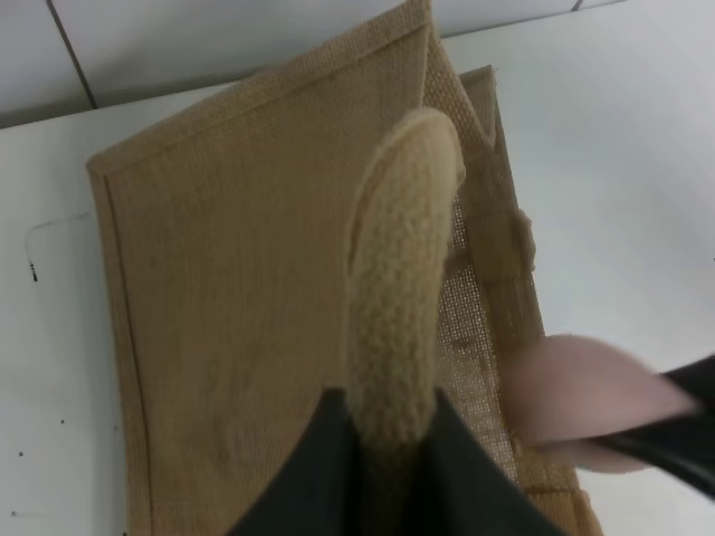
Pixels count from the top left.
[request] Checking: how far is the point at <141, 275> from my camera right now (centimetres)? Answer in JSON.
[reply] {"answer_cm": 45.2}
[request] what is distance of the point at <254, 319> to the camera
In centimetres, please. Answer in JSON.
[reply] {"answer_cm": 40.7}
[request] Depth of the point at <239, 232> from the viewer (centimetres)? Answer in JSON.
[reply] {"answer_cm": 41.4}
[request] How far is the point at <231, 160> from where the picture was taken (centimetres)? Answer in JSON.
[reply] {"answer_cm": 41.9}
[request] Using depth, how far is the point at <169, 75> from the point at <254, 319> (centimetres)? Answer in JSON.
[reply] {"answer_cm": 21.6}
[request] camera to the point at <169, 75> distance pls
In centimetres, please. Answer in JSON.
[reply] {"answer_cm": 50.9}
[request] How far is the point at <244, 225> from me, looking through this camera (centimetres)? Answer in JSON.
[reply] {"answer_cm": 41.2}
